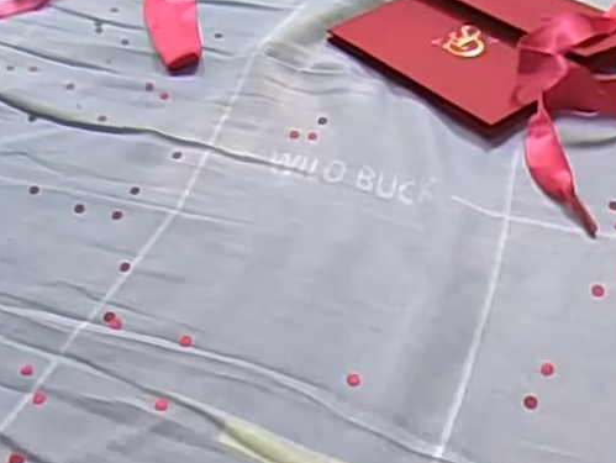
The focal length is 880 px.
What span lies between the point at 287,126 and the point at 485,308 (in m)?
0.170

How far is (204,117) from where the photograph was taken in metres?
0.502

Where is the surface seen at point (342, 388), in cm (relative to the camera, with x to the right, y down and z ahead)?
(1.4, 6.3, 35.5)

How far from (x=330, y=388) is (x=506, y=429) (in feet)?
0.231

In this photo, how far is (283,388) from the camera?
356 millimetres

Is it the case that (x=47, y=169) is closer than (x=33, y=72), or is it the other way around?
(x=47, y=169)

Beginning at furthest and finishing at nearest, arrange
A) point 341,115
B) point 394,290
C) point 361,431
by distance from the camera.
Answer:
1. point 341,115
2. point 394,290
3. point 361,431

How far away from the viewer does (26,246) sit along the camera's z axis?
17.03 inches

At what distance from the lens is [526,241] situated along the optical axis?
410mm

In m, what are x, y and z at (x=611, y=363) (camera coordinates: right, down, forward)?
(0.122, 0.053, 0.356)

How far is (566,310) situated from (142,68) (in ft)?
1.008

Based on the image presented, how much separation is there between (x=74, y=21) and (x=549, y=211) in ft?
1.172

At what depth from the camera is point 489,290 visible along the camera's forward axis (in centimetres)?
38.7

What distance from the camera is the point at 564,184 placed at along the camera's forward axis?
42.6 cm

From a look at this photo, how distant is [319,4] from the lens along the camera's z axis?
1.897 feet

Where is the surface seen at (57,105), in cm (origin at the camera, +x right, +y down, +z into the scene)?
(-15.1, -7.6, 52.5)

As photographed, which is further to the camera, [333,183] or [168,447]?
[333,183]

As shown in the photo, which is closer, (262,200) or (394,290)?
(394,290)

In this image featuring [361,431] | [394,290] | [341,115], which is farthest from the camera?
[341,115]

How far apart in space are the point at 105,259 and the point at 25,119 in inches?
5.71

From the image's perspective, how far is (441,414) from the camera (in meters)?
0.342

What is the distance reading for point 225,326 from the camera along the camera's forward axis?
15.13 inches

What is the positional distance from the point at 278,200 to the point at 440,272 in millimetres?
95
